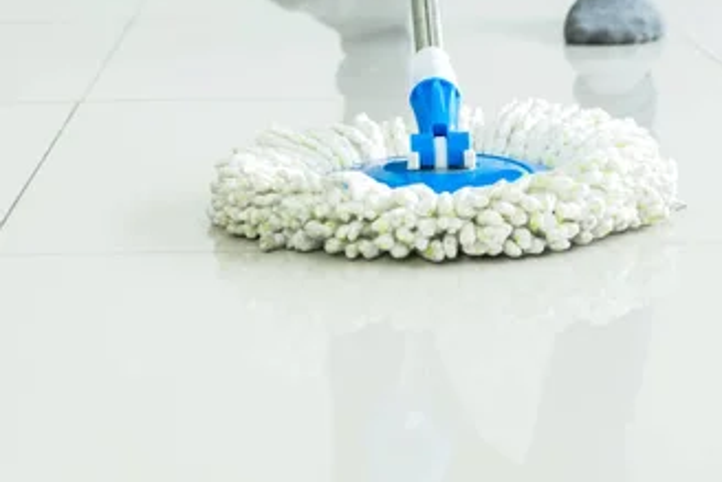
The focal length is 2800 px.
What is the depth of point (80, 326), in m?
2.141
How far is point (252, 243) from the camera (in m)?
2.359
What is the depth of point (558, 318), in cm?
217.5
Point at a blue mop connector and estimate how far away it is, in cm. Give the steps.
Location: (436, 115)
Opposite edges: (430, 47), (443, 168)
Apparent size = sqrt((443 - 430)**2 + (168 - 47)**2) = 122 px
True size ~ 10.5 cm
Distance from the camera = focal length * true size / apparent size = 2800 * 10.5 / 122 = 241.0 cm
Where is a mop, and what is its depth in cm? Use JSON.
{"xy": [454, 141], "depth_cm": 236.8}
